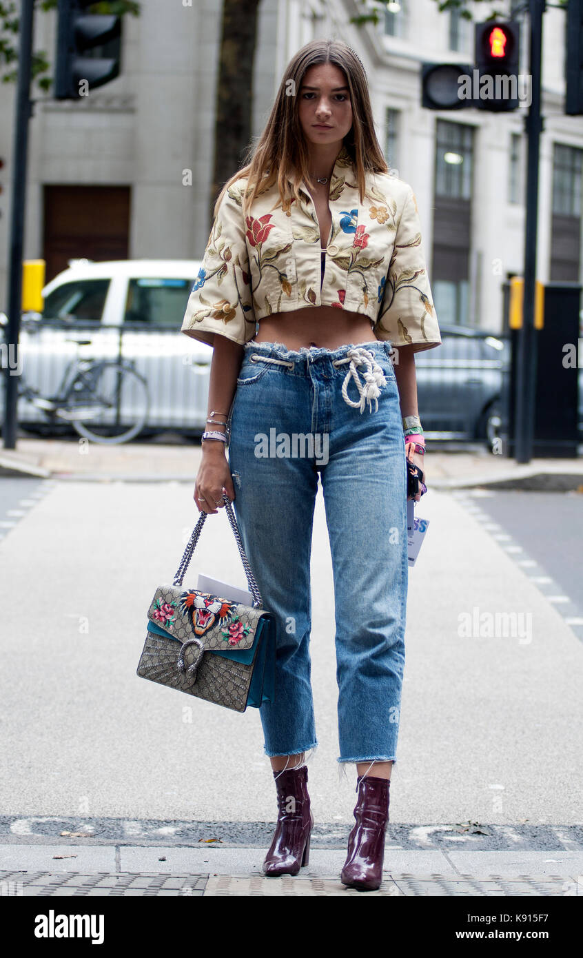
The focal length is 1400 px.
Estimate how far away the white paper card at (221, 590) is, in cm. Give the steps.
Edge pixels: (197, 581), (252, 600)
Actual span ≈ 14.0 cm
Span in the image = sqrt((252 - 197)^2 + (600 - 581)^2) = 58 px
Distance from the camera = focal length * actual span / span in the image = 1400 * 14.0 / 58 = 337.9 cm
